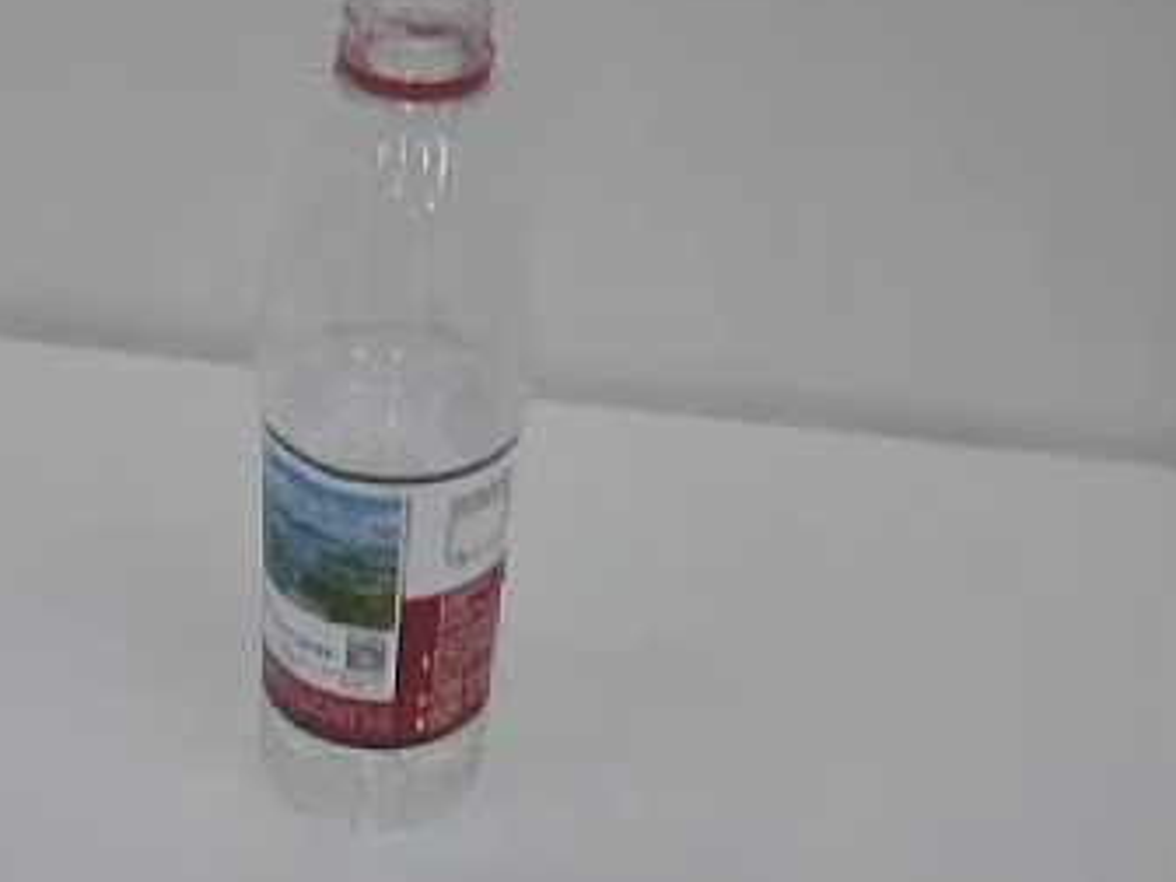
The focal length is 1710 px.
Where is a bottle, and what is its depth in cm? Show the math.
Position in the image: (393, 327)
Endpoints: (264, 399), (523, 399)
Size in the image = 523 − 264 = 259 px
Real size ≈ 5.9 cm
Depth = focal length × real size / size in the image = 1710 × 5.9 / 259 = 39.0 cm
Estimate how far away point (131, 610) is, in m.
0.530
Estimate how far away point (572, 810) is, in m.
0.476
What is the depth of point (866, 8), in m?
0.532
